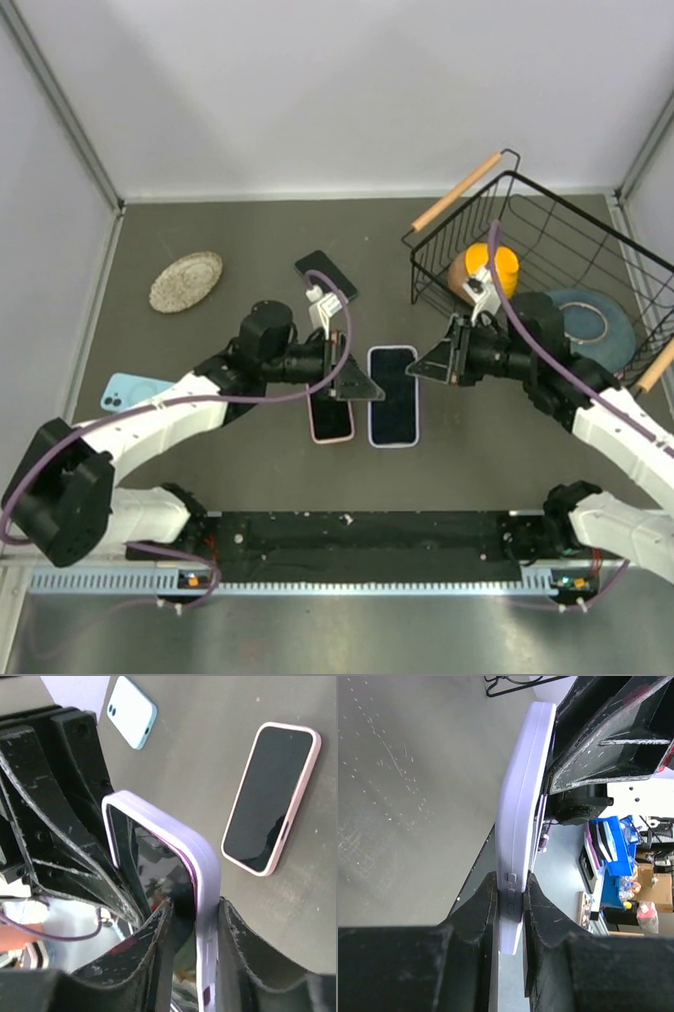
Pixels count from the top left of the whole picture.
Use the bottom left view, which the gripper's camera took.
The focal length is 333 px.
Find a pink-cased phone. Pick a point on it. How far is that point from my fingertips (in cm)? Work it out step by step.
Where the fingertips would meet: pixel (197, 905), depth: about 14.9 cm
Pink-cased phone: pixel (271, 799), depth: about 33.7 cm
Forward = object depth - fingertip depth = 33.7 - 14.9 = 18.8 cm
Right of the fingertips: about 7.0 cm
Down from the fingertips: about -8.3 cm
Total distance = sqrt(forward^2 + right^2 + down^2) = sqrt(18.8^2 + 7.0^2 + (-8.3)^2) = 21.7 cm
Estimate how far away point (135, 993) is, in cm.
5.7
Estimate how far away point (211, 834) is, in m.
0.417
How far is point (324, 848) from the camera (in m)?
0.306
